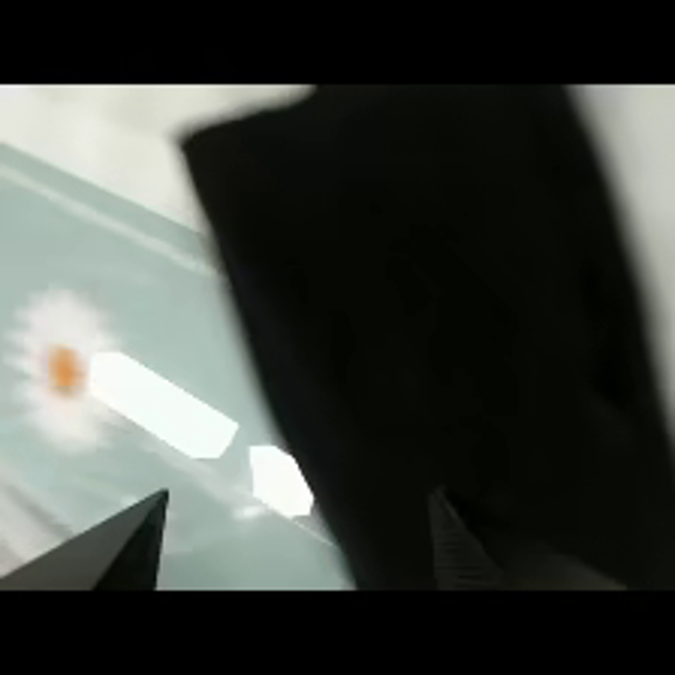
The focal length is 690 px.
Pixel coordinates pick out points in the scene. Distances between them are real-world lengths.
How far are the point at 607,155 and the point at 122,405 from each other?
0.345 metres

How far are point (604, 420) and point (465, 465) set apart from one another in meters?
0.069

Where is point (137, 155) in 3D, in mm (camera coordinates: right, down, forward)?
(-94, -133, 417)

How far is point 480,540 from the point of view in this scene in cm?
15.8

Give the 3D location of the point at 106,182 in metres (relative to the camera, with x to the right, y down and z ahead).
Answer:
(-0.118, -0.123, 0.439)

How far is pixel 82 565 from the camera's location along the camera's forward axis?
0.141m

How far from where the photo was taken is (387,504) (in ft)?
1.195

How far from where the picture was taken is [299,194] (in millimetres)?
348

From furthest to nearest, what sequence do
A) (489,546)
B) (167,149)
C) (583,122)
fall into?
(167,149), (583,122), (489,546)

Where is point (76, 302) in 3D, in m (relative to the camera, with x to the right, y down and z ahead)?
(-0.153, -0.051, 0.489)

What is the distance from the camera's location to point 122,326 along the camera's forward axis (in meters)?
0.466

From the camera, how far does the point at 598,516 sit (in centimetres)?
29.9

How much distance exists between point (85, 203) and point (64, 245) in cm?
4.0

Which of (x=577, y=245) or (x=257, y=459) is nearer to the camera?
(x=577, y=245)

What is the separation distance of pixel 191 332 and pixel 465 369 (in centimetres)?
18.1

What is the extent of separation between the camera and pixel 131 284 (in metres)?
0.449

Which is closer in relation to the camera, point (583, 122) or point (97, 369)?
point (583, 122)

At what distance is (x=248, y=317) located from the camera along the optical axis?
0.390 metres

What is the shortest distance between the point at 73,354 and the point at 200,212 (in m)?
0.175

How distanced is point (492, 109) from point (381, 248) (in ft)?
0.254

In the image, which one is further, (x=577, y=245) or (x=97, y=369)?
(x=97, y=369)

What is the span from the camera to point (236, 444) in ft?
1.403

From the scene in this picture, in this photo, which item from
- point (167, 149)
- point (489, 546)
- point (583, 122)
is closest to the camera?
point (489, 546)
